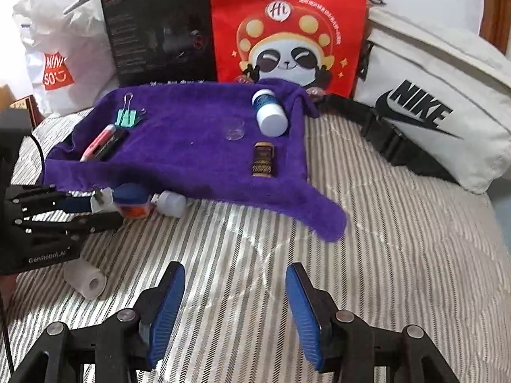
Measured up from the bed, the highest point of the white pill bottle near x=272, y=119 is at 4.1 centimetres.
